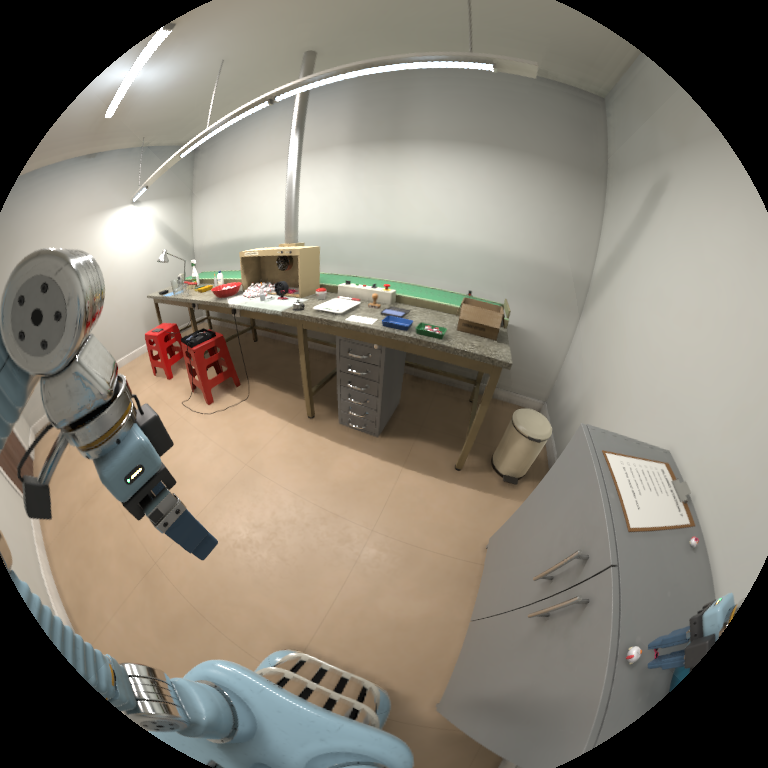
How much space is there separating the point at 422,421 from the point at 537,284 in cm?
126.3

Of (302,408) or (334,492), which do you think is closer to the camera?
(334,492)

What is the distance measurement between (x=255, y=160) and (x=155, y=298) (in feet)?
5.66

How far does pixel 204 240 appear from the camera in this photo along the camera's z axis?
232.5 cm

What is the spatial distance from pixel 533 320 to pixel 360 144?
187.5 cm

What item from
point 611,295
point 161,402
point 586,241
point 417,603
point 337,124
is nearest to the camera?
point 417,603

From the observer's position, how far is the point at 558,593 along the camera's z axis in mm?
311

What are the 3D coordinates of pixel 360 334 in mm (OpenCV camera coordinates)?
(-110, -231, 1164)

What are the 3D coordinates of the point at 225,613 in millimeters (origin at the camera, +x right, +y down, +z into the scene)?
(-644, 932, 576)

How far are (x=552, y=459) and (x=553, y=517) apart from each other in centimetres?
108.9

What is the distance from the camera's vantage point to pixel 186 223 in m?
2.17

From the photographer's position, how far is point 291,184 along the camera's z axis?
1203 millimetres

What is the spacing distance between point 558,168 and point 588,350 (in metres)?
1.24

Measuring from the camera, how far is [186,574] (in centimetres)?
65.6

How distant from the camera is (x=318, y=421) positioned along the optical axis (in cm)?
162.2

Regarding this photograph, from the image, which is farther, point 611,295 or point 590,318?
point 590,318

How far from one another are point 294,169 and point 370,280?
0.98m

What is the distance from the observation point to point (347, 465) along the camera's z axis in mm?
1348

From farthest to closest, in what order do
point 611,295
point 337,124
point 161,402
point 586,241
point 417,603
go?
point 161,402, point 337,124, point 586,241, point 611,295, point 417,603

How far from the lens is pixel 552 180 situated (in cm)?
100.9

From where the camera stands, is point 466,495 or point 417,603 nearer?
point 417,603

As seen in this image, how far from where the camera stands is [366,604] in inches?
29.00

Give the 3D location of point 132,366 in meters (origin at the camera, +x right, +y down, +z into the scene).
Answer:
(-3.011, -0.209, 1.961)
